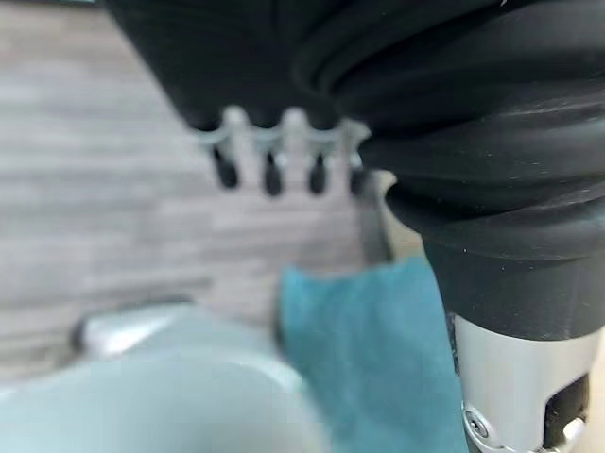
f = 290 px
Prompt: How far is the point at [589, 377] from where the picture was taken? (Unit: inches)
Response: 3.5 in

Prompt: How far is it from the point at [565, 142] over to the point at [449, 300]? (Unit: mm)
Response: 56 mm

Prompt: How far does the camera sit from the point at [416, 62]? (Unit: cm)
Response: 5.8 cm

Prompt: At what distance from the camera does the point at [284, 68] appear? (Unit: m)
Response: 0.079 m

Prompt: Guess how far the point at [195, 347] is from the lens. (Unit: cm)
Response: 15.3 cm

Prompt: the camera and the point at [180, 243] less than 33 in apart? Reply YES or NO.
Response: YES

